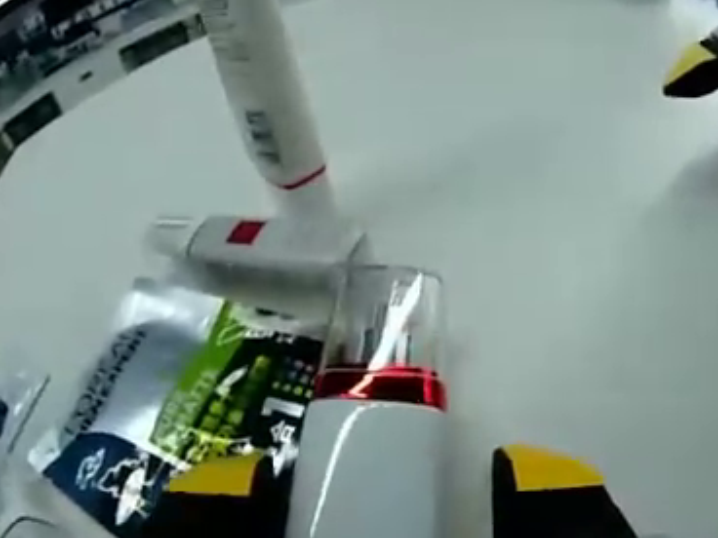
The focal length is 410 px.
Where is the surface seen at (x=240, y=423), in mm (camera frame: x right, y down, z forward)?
(-45, 58, 144)

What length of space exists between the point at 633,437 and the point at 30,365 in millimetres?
311

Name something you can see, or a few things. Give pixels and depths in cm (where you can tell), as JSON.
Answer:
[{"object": "clear cap", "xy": [381, 322]}, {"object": "tall white tube", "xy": [250, 28], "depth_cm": 13.8}, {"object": "small white tube", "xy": [244, 248], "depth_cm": 17.7}]

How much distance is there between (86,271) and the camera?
0.802 ft

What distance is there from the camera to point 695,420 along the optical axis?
10.5 cm

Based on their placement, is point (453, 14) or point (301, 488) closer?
point (301, 488)

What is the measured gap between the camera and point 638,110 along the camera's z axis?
0.826 feet

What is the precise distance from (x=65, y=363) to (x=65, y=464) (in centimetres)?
6.9

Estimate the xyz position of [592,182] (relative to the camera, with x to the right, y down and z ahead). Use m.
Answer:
(0.131, -0.049, 0.203)

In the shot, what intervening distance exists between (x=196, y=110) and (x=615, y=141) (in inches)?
16.14

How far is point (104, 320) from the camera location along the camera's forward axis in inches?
8.10

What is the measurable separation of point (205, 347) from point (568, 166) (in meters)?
0.218

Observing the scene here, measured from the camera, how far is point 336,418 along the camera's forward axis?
0.332 feet

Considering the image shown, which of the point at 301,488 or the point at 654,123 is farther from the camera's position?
the point at 654,123

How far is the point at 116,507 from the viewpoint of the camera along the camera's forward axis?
12.4 centimetres

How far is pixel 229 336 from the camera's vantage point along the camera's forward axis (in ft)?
0.570

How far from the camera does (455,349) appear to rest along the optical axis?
15.3cm

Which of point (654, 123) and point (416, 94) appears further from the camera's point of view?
point (416, 94)
